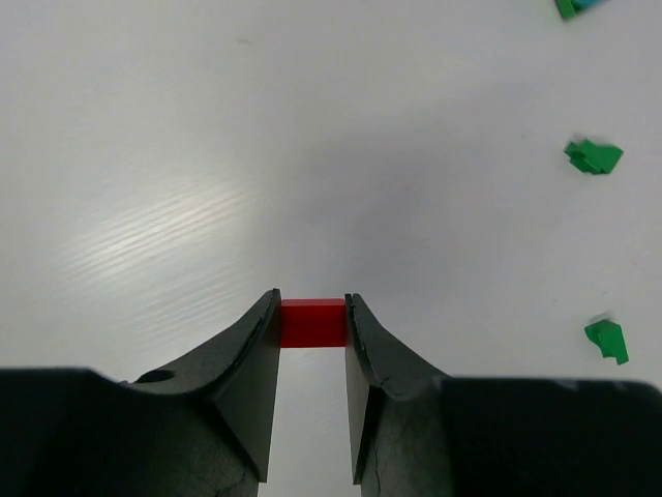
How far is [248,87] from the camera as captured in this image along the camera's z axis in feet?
0.849

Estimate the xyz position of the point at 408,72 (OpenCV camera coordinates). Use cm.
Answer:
(5.3, -12.0, 27.1)

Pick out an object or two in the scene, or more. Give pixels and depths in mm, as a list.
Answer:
- red brick (312, 322): 145 mm

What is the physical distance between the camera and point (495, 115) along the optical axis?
0.284 m

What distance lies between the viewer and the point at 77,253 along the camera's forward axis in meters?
0.258

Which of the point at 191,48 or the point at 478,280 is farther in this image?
the point at 478,280

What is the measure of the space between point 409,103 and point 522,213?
0.117 metres

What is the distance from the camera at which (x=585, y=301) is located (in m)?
0.315

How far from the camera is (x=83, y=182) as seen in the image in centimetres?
25.3

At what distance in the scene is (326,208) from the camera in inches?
10.88

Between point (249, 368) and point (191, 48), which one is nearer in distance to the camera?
point (249, 368)

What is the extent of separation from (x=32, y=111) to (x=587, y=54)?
372mm

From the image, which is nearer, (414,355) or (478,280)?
(414,355)

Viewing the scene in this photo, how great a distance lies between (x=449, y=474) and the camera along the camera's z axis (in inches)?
1.20

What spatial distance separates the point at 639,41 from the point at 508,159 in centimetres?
12.9

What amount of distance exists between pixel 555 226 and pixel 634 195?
0.226 ft

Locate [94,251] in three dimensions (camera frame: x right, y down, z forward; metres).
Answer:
(-0.152, 0.000, 0.260)

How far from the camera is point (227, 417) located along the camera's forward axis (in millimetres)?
68
